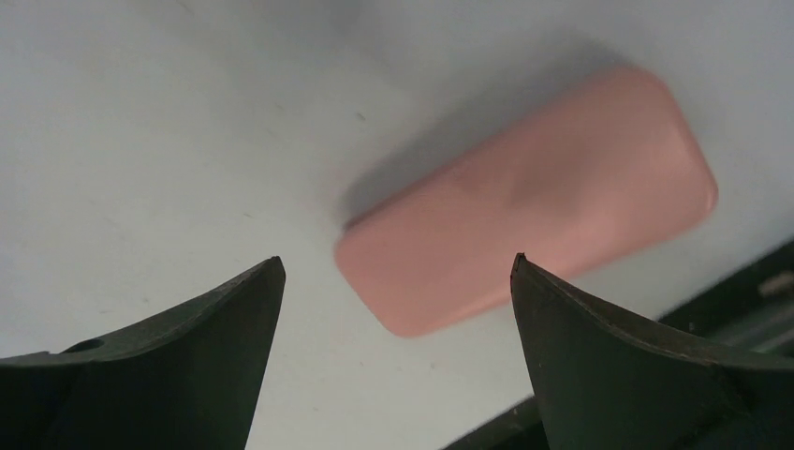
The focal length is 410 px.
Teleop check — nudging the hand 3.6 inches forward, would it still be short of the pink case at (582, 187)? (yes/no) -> no
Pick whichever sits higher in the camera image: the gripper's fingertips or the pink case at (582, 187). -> the pink case at (582, 187)
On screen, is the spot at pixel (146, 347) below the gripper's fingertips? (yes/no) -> yes
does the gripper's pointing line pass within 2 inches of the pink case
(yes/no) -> no
